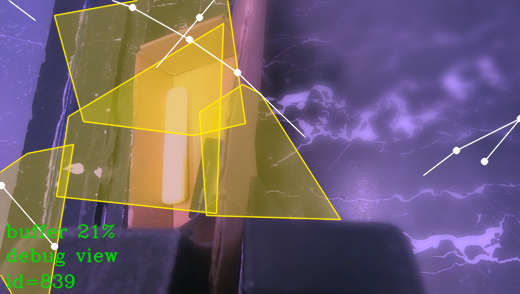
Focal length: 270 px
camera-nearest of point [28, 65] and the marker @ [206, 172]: The marker @ [206, 172].
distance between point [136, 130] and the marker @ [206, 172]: 3 inches.
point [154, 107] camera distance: 10 inches.
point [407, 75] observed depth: 10 inches.
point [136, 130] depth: 9 inches.
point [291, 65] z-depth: 11 inches.
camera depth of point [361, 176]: 9 inches.
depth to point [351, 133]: 9 inches.
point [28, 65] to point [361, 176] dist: 18 inches.
